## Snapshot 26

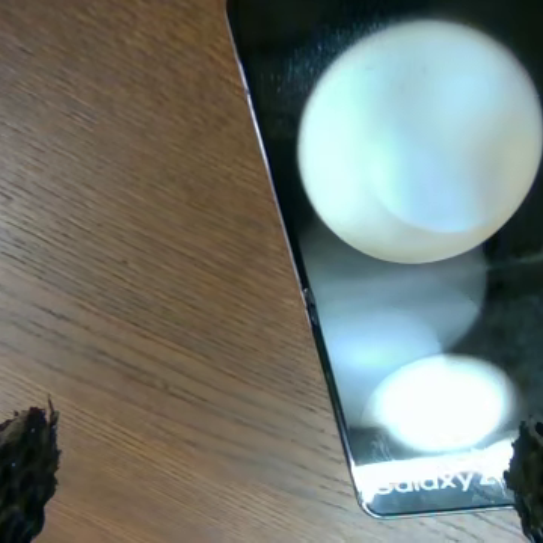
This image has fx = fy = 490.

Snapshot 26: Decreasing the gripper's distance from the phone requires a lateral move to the right.
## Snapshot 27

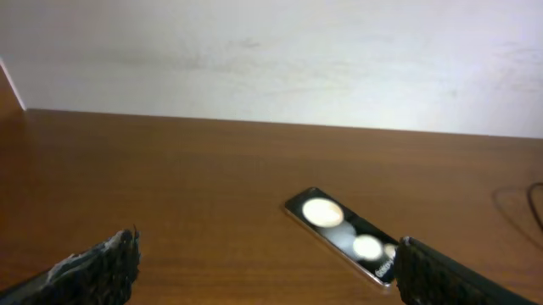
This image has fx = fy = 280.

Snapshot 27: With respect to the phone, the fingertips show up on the left side of the frame.
